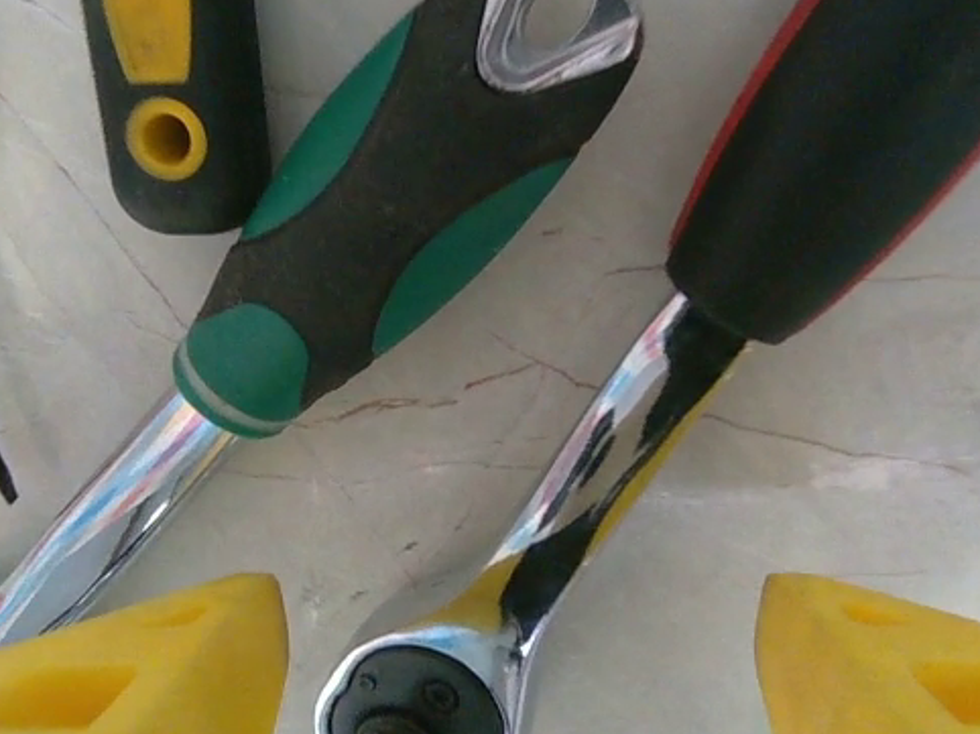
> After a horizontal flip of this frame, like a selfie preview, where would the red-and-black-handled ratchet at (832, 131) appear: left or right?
left
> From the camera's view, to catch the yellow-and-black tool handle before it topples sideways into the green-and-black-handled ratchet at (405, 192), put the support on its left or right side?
right
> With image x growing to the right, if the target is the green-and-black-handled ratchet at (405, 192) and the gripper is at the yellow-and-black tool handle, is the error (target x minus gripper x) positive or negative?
positive
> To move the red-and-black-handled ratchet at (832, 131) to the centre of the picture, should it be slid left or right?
left
